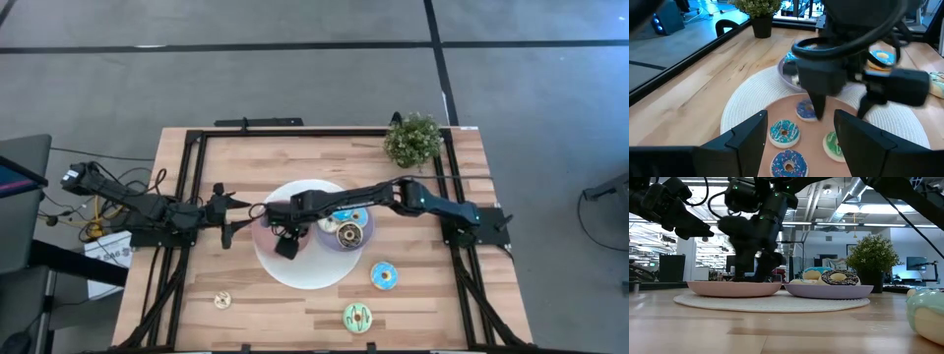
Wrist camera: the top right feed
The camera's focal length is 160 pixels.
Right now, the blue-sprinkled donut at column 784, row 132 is 145 mm from the gripper tips.
